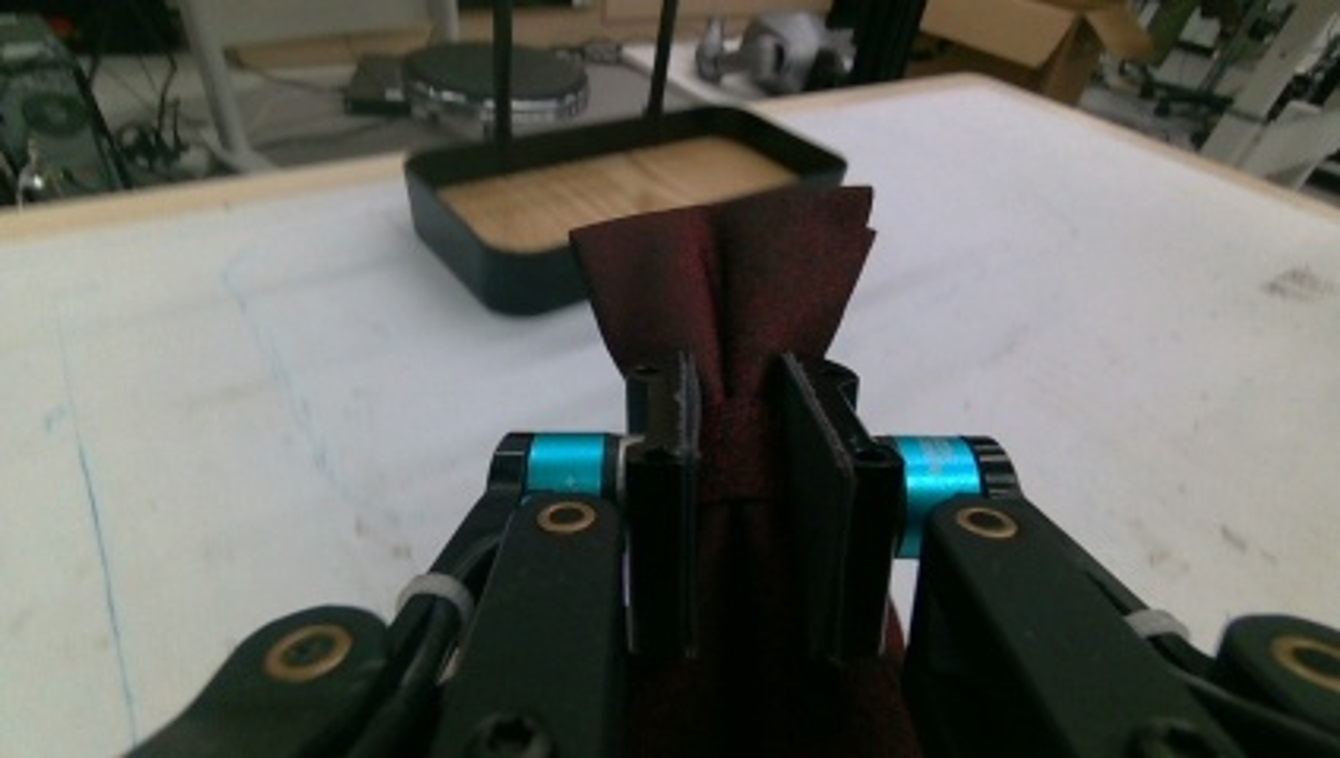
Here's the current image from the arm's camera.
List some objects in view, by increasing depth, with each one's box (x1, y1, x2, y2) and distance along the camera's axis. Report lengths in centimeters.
1. black tray: [405, 107, 847, 316]; 25.5 cm
2. round metal disc: [405, 41, 588, 123]; 108.1 cm

